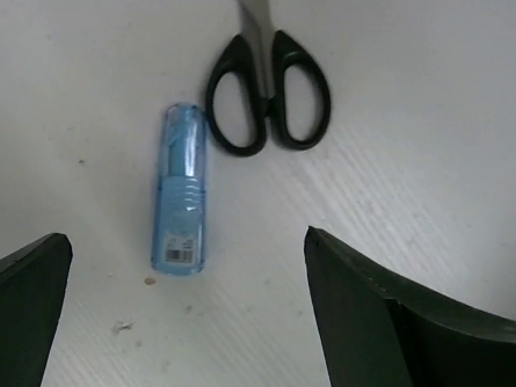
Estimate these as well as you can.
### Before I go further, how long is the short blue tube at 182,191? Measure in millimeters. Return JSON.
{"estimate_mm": 85}

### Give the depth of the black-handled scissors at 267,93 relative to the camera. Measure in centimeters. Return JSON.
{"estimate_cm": 23.1}

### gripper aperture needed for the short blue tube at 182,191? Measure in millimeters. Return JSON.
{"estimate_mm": 24}

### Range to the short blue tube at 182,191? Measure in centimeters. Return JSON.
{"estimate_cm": 22.2}

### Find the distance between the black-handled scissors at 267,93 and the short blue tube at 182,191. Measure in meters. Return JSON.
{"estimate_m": 0.065}

